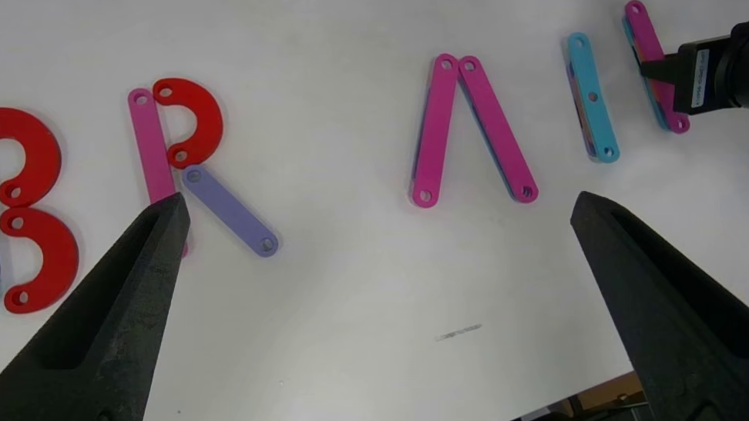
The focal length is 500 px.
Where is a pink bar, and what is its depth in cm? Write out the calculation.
Location: (491, 115)
Edges: (463, 58), (529, 202)
Size in pixels = √((529 − 463)² + (202 − 58)²) = 158 px
True size ≈ 13.2 cm
Distance = focal length × true size ÷ size in pixels = 500 × 13.2 ÷ 158 = 41.8 cm
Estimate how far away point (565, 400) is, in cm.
38.1
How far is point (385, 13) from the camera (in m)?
0.417
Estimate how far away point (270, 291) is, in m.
0.357
